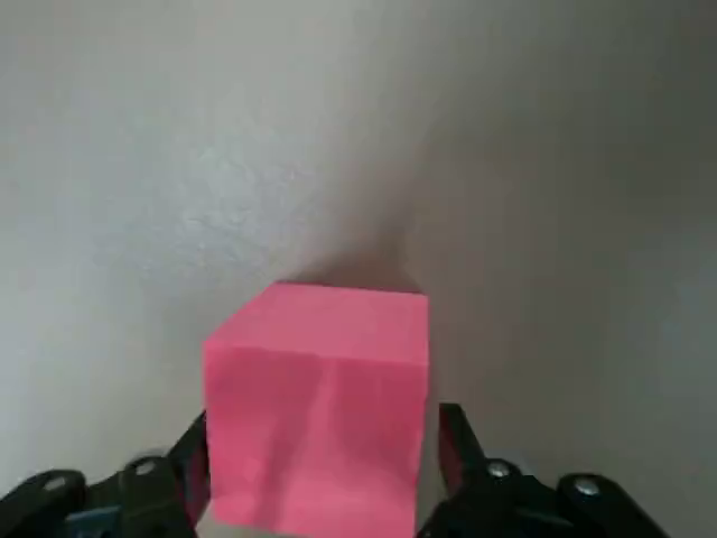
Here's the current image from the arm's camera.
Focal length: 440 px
From where the picture was taken, the red foam block at (320,405) is about 107 millimetres away.
Seen from the camera, pixel (586,392) lies at a depth of 164 millimetres.
Pixel (481,242) and the red foam block at (320,405) are 84 millimetres apart.
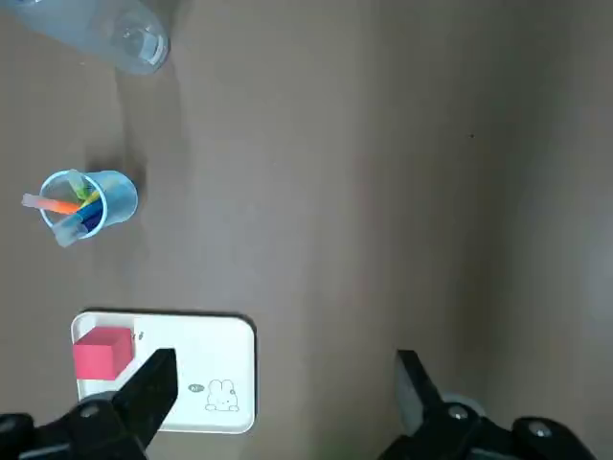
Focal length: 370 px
From where the picture was taken, the red block at (102,354) is about 559 millimetres away.
Seen from the camera, pixel (577,111) lies at a depth of 544 millimetres.
Pixel (501,415) and the red block at (102,354) are 671 millimetres apart.
